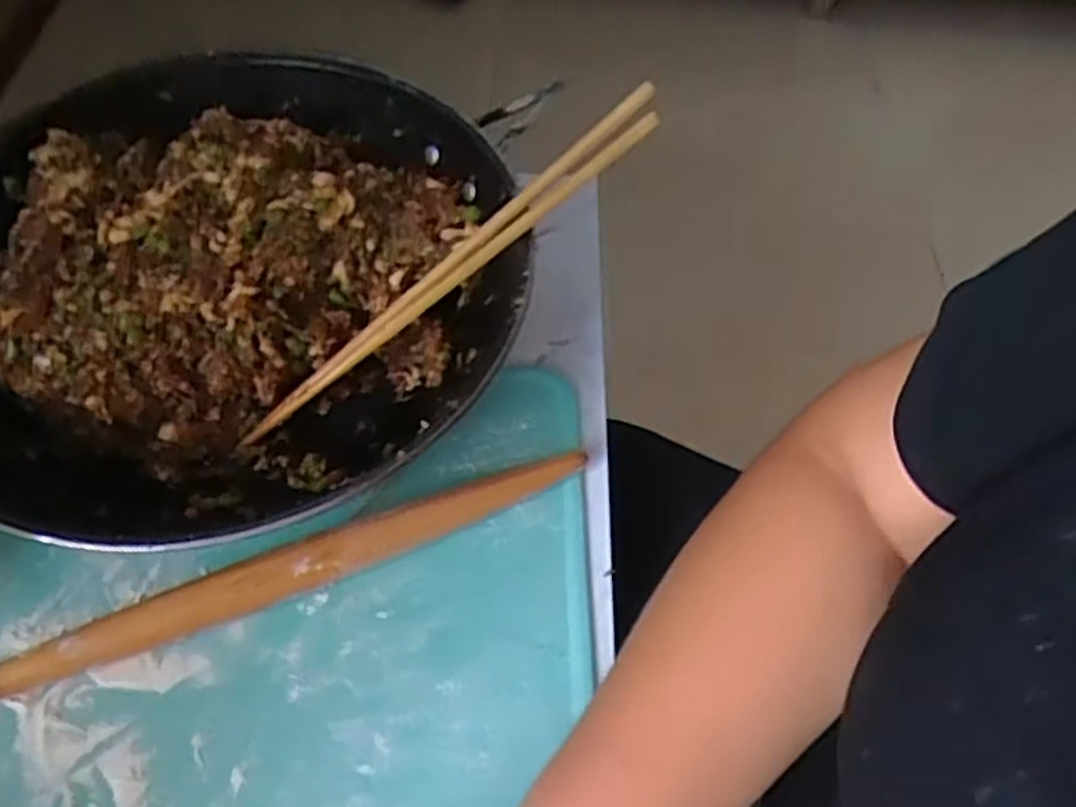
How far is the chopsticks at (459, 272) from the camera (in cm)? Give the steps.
Edges: (251, 446), (654, 92)
Real size ≈ 28.1 cm
Size in the image = sqrt((654 - 251)^2 + (446 - 92)^2) = 536 px
Focal length ≈ 810 px
Depth = focal length * real size / size in the image = 810 * 28.1 / 536 = 42.5 cm
